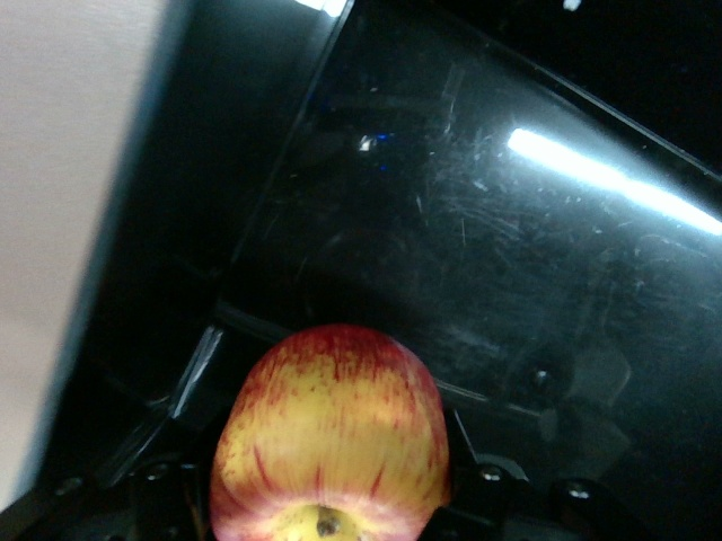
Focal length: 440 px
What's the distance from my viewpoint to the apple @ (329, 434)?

105 millimetres.

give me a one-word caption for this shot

Apple

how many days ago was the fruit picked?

Can't tell from a photo when it was picked.

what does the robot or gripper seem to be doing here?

It seems to be gripping a piece of fruit over or inside a shiny black bin.

